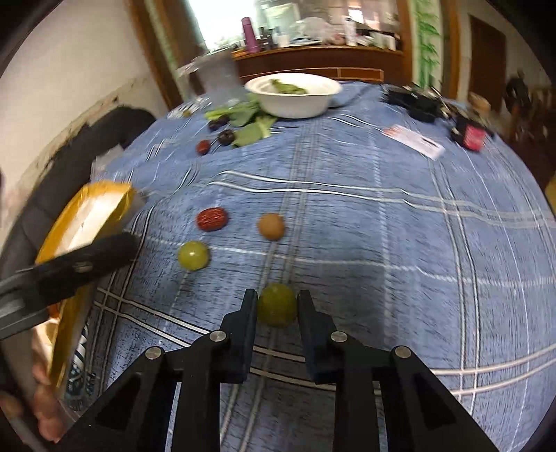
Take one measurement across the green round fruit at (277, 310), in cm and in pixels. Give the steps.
True size: about 2.6 cm
Edge pixels: (277, 283), (277, 327)
Size in pixels = 327 - 283 = 44 px
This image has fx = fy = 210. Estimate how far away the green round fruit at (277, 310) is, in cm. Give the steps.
Distance = focal length * true size / size in pixels = 210 * 2.6 / 44 = 12.4 cm
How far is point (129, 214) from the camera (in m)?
0.21
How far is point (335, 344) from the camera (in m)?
0.07
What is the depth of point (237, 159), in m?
0.24
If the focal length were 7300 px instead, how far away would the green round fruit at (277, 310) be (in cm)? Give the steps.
Distance = focal length * true size / size in pixels = 7300 * 2.6 / 44 = 431.4 cm
